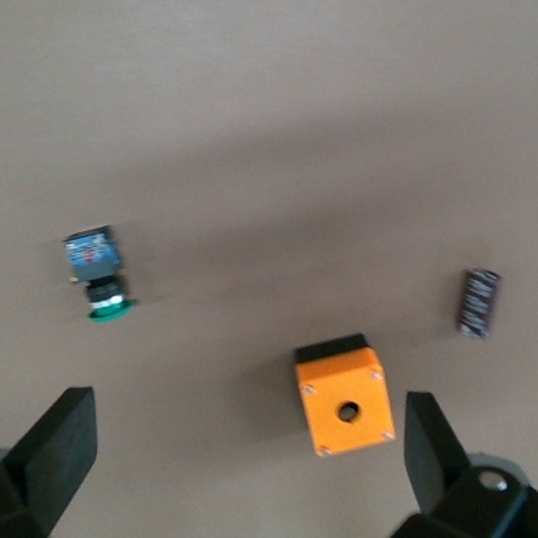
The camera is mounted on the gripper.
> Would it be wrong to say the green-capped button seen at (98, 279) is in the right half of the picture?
Yes
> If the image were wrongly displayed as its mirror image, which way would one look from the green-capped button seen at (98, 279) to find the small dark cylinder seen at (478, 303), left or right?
Left
